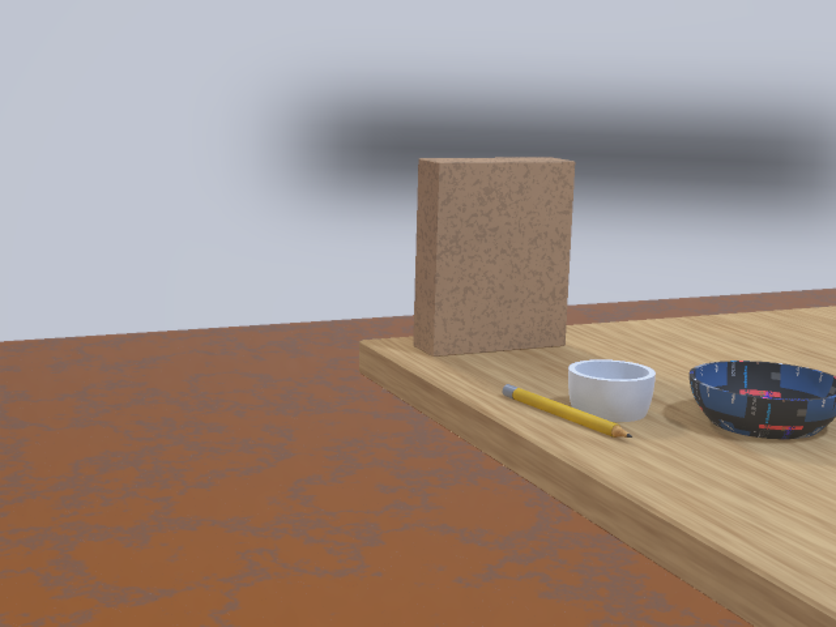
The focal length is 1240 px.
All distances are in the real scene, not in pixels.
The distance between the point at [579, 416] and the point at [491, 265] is 22 centimeters.
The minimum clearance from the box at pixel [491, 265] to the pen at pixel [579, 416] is 12 centimeters.
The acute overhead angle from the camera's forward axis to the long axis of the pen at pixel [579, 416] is 35 degrees.
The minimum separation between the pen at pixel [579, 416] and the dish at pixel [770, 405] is 6 centimeters.
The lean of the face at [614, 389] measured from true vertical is 2 degrees.
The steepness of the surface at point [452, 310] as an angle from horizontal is 90 degrees.
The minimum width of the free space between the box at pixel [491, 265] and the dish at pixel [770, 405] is 19 centimeters.
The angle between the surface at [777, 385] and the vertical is 27 degrees.
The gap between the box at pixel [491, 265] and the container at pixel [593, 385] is 15 centimeters.
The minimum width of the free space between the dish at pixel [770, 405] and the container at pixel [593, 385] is 2 centimeters.
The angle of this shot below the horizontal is 12 degrees.
